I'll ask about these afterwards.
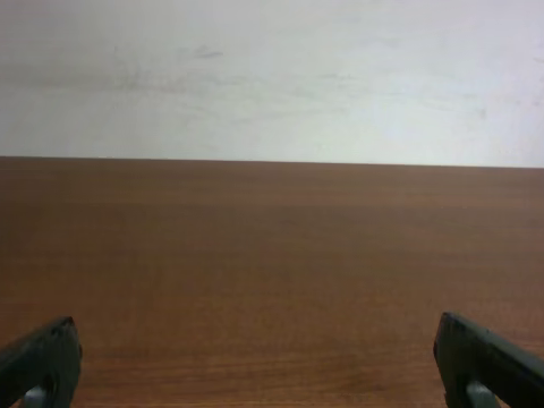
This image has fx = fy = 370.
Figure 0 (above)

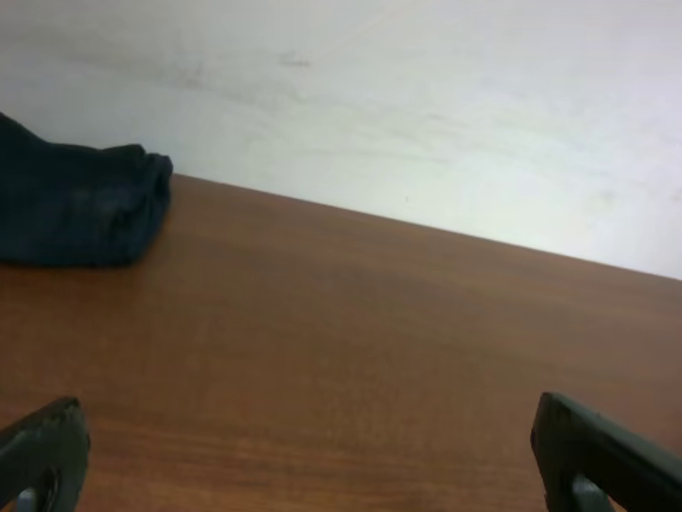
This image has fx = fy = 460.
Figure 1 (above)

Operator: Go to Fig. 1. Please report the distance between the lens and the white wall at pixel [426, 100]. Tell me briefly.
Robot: Depth: 23 in.
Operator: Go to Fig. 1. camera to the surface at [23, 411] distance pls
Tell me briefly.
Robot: Looks like 10 in.
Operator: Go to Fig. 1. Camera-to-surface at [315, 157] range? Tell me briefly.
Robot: 24 in or so.
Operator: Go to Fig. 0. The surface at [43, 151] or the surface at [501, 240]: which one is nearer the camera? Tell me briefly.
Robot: The surface at [501, 240], it seems.
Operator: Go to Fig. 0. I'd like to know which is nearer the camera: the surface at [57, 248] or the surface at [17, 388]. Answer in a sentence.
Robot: I'd say the surface at [17, 388].
